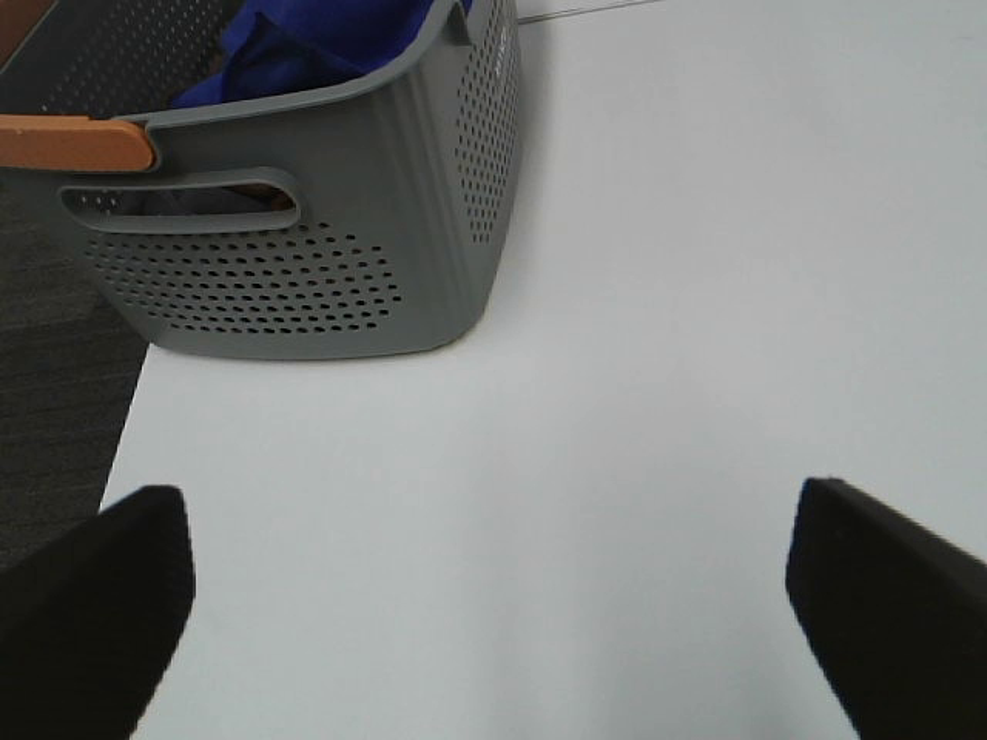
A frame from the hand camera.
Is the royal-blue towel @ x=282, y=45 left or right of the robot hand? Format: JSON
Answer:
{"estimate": "left"}
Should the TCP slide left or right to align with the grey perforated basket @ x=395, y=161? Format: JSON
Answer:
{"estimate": "left"}
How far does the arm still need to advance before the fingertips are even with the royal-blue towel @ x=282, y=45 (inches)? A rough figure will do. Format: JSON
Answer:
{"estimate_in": 16}
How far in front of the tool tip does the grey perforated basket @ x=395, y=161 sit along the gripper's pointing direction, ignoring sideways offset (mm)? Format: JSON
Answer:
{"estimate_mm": 250}
